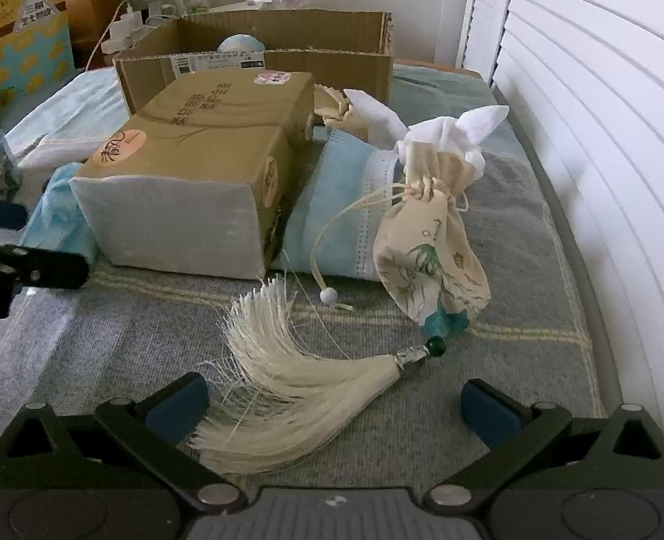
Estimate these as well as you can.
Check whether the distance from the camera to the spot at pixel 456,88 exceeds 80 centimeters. Nope
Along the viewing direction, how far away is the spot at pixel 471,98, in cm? 35.4 centimeters
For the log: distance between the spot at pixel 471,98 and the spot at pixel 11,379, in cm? 43.1 centimeters
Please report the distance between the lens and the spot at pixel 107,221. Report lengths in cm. 16.9 centimeters
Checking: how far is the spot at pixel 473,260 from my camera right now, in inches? 6.5 inches
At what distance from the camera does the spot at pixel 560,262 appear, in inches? 8.0 inches
